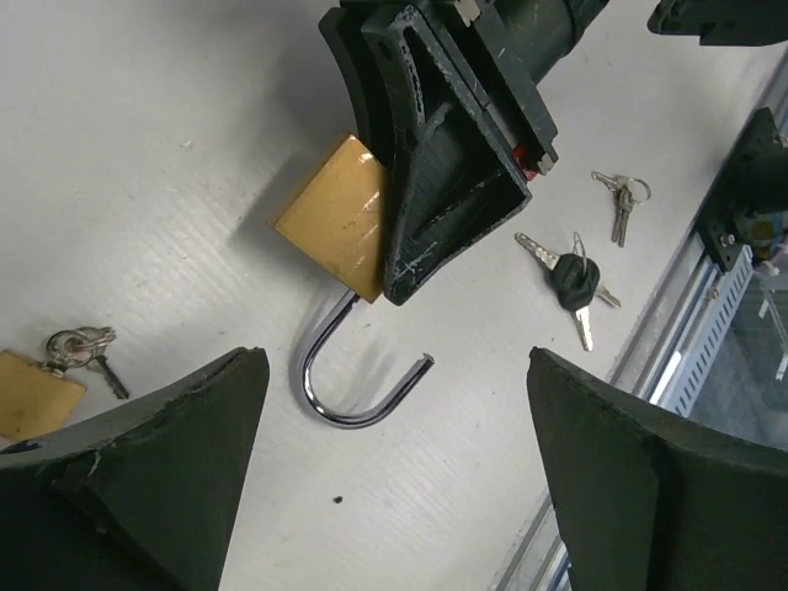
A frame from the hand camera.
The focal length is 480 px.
Query: In a per-half count of items, which half's total, left or right, does the small brass padlock at (30, 392) not add to?
A) right
B) left
Result: A
Query: To bring the large brass padlock at (335, 217) into the middle of the view after focusing on the small brass padlock at (30, 392), should I tell the operator to pan right or left?
A) left
B) right
Result: B
Query: If you spun the picture half a turn, which of the large brass padlock at (335, 217) or the small brass padlock at (30, 392) would sit higher in the frame?
A) the large brass padlock
B) the small brass padlock
Result: B
